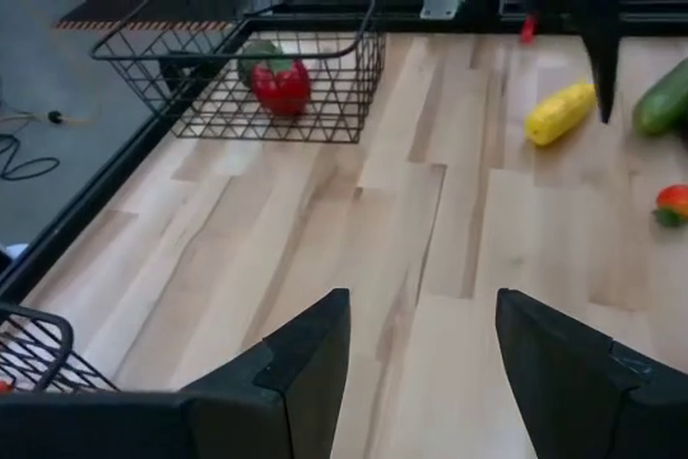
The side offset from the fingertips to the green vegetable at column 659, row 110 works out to 258 millimeters to the right.
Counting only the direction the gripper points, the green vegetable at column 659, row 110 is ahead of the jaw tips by 326 millimeters.
